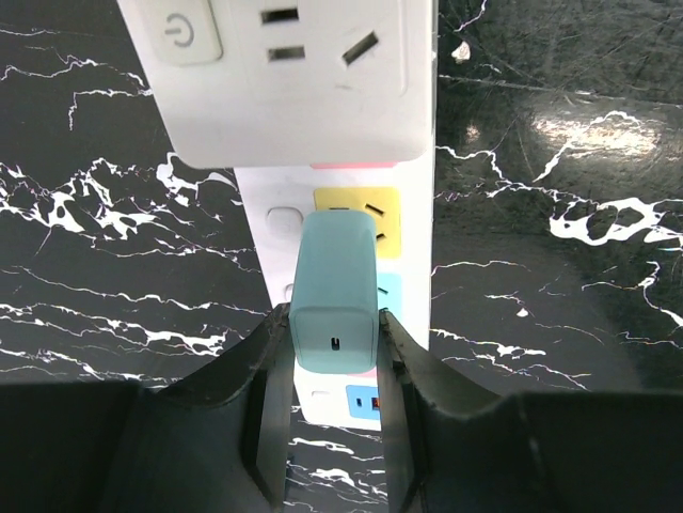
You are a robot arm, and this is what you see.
I'm trying to figure out if the teal plug @ (336, 282) or the spot @ (289, 75) is closer to the camera. Which?
Answer: the spot @ (289, 75)
Estimate how far from the lens the white power strip @ (411, 268) is.
Answer: around 177 mm
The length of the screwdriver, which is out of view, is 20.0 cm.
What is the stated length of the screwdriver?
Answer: 20.0 cm
Between the teal plug @ (336, 282) and the spot @ (289, 75), what's the distance?
Answer: around 63 mm
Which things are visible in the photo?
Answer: Gripper fingers, teal object, white socket units, marbled surface
Please tell me the depth of pixel (369, 483) as seen from the camera.
Answer: around 380 mm
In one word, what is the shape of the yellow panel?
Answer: Square
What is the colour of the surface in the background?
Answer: Black with white veins
